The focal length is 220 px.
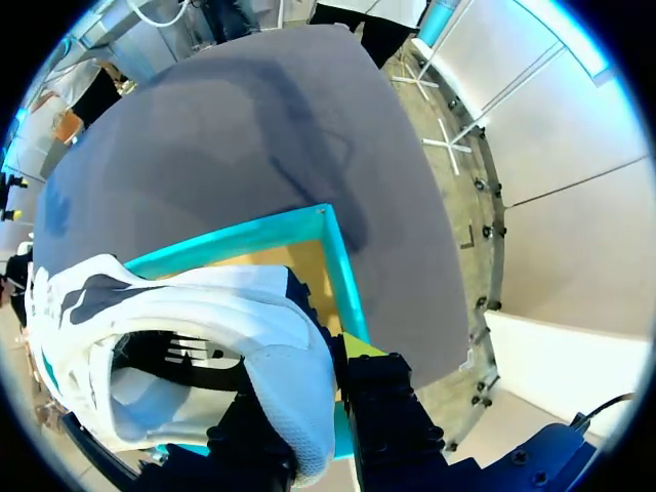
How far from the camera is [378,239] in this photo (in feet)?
1.124

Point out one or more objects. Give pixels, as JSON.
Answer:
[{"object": "shoe", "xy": [292, 410]}]

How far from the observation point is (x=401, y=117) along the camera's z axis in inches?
14.51

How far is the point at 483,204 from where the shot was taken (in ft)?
3.957

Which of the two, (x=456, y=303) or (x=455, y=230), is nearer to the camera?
(x=456, y=303)

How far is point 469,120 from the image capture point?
49.60 inches

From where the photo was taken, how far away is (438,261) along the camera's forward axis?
348 mm

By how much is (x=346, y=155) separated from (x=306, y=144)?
0.073 meters

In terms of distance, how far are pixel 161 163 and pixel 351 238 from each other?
16.25 inches

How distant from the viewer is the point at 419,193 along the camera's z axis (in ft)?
1.166

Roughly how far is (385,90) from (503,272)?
1361 mm

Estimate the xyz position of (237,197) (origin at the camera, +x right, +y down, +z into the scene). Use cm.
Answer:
(-14.8, -8.9, 33.2)

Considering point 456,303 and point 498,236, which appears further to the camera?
point 498,236

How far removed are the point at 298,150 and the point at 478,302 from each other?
4.646 feet

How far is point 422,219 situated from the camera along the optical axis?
35.2 centimetres

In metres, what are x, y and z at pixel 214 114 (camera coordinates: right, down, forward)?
(-0.232, -0.284, 0.341)

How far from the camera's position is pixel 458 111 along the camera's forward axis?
1.274 meters

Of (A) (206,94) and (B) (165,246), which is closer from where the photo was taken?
(B) (165,246)
